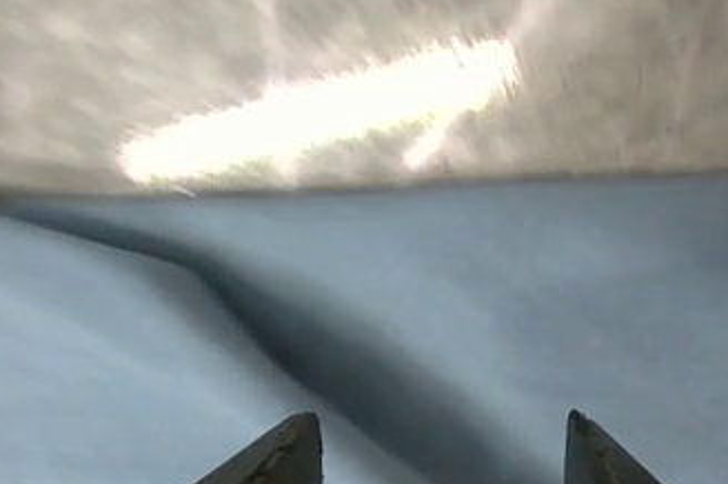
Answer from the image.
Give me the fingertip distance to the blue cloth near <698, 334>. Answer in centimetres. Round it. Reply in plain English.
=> Close to 8 cm.
